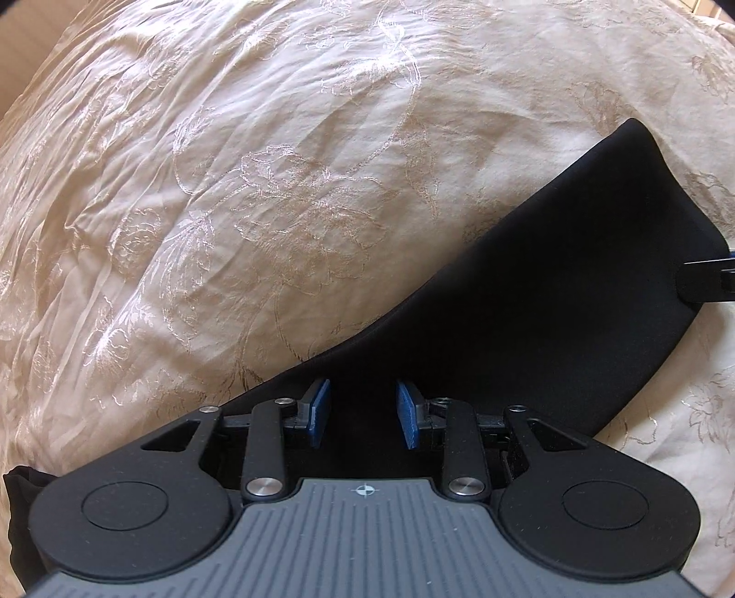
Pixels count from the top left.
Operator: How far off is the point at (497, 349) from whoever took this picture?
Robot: It's 120 millimetres away.
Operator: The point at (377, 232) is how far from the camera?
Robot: It's about 147 millimetres away.
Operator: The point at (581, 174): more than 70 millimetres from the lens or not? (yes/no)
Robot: yes
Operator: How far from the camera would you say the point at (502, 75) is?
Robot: The depth is 152 millimetres.
